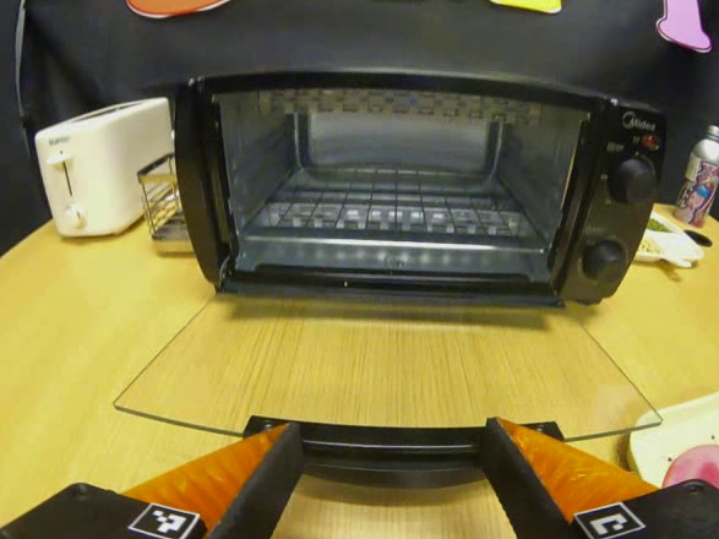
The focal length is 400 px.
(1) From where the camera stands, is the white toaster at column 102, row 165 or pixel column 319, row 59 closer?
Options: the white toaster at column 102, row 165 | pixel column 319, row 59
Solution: the white toaster at column 102, row 165
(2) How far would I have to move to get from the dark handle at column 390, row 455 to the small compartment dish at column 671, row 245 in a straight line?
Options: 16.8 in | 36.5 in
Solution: 16.8 in
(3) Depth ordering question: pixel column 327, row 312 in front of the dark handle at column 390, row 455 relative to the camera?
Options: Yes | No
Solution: No
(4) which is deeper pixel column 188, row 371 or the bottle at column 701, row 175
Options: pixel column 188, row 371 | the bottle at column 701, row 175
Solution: the bottle at column 701, row 175
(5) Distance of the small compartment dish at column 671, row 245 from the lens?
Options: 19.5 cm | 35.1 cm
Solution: 35.1 cm
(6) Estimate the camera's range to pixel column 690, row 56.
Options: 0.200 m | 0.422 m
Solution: 0.422 m
